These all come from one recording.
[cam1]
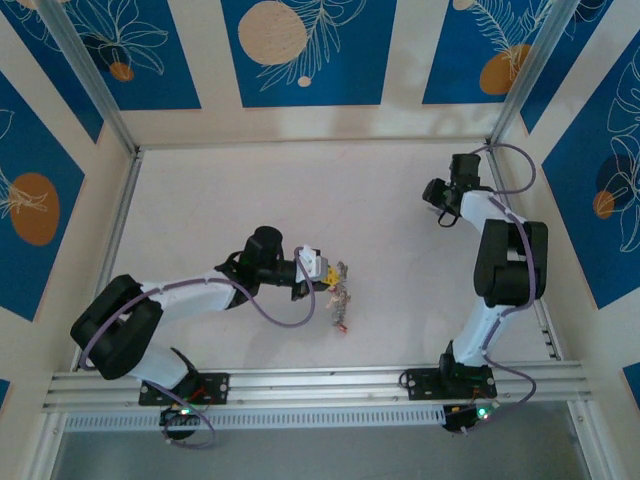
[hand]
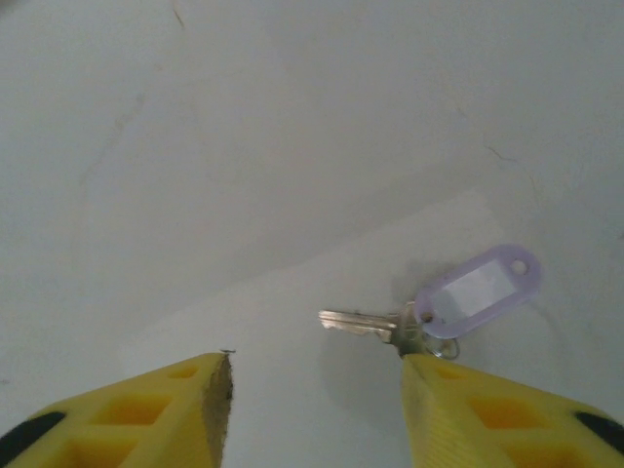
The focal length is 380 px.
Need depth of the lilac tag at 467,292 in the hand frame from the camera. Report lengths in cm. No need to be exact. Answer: roughly 15 cm
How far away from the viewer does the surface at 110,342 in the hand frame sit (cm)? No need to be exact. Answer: roughly 19 cm
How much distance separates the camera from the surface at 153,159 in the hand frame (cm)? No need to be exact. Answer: roughly 20 cm
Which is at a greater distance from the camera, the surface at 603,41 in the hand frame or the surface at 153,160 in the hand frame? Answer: the surface at 153,160 in the hand frame
